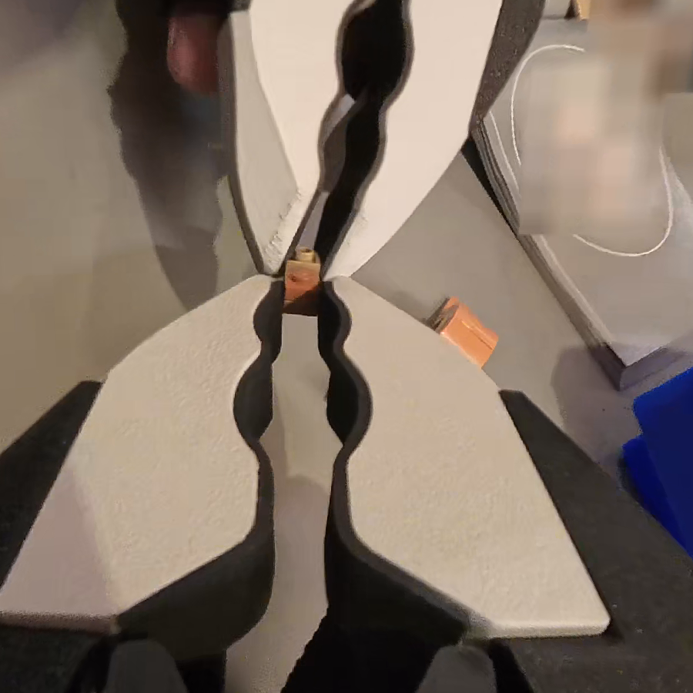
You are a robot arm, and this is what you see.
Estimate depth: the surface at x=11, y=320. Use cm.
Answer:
15.9
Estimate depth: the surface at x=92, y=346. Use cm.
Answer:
16.6
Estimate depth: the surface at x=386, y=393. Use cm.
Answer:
9.6
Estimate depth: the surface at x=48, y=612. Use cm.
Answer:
6.3
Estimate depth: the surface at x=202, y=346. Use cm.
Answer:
10.2
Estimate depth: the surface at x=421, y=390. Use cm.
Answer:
9.7
